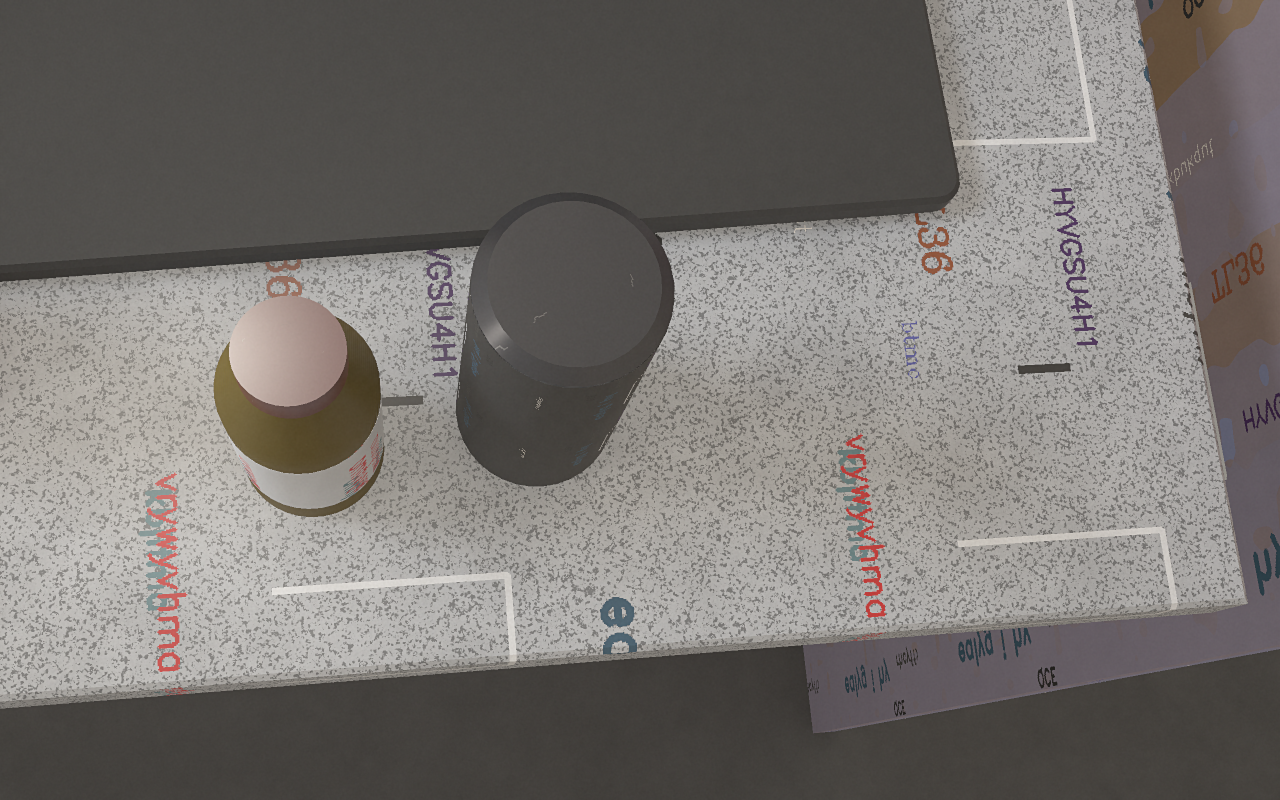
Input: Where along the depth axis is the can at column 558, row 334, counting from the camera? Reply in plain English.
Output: Looking through the camera, the can at column 558, row 334 is about 15.3 inches away.
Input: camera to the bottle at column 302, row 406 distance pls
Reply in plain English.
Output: Along the camera's viewing axis, the bottle at column 302, row 406 is 15.7 inches out.
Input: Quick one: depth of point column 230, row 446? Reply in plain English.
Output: The z-distance from the camera to point column 230, row 446 is 19.9 inches.
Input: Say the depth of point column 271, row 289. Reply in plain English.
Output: Looking through the camera, point column 271, row 289 is about 20.5 inches away.
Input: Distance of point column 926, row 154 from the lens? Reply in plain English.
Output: The image puts point column 926, row 154 at a depth of 21.9 inches.
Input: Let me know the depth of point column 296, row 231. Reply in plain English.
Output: Point column 296, row 231 appears at a camera distance of 20.2 inches.
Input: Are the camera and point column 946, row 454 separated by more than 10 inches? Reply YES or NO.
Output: YES
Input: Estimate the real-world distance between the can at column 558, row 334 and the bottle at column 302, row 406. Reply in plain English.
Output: The real-world distance between the can at column 558, row 334 and the bottle at column 302, row 406 is approximately 2.7 inches.
